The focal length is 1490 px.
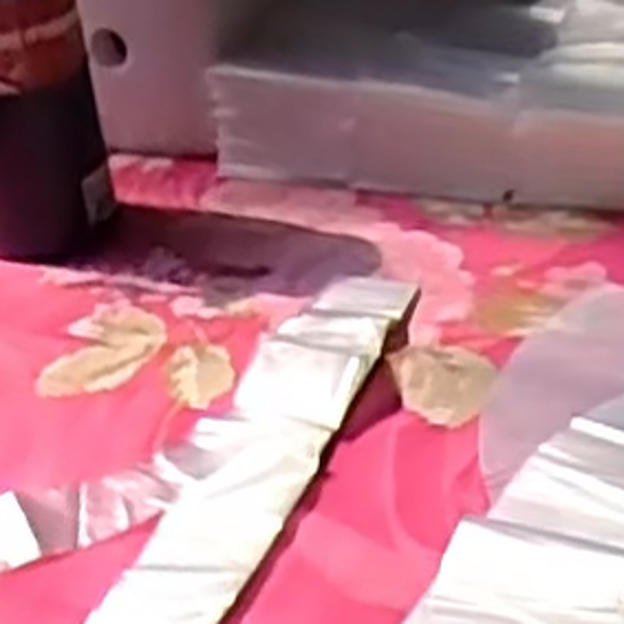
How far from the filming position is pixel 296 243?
76.6 cm

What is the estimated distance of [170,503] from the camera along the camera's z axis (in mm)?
584

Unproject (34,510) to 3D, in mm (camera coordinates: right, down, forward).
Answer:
(-108, 77, 590)

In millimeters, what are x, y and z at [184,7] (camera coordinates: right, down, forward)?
(-68, -163, 802)

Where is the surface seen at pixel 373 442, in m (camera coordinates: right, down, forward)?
(0.025, 0.053, 0.613)

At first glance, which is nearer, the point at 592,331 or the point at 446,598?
the point at 446,598

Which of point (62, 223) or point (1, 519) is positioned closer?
point (1, 519)

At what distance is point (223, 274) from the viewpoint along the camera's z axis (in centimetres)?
74.0

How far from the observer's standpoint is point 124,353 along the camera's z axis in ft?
2.244

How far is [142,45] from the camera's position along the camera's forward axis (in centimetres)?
81.3

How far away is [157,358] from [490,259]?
0.557 ft

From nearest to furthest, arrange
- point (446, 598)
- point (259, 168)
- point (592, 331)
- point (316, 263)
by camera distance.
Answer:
point (446, 598), point (592, 331), point (316, 263), point (259, 168)

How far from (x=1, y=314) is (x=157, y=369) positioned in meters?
0.097

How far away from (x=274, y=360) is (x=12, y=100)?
20.0cm

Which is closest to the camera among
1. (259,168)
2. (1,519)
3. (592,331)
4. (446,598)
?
(446,598)

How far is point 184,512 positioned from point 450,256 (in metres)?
0.222

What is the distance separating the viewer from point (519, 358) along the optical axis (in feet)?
2.132

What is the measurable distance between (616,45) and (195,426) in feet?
1.047

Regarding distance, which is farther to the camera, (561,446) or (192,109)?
(192,109)

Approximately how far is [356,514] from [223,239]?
0.773 feet

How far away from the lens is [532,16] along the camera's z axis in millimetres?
829

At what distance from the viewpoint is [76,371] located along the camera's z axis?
67.4cm

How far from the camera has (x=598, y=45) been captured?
0.776 meters
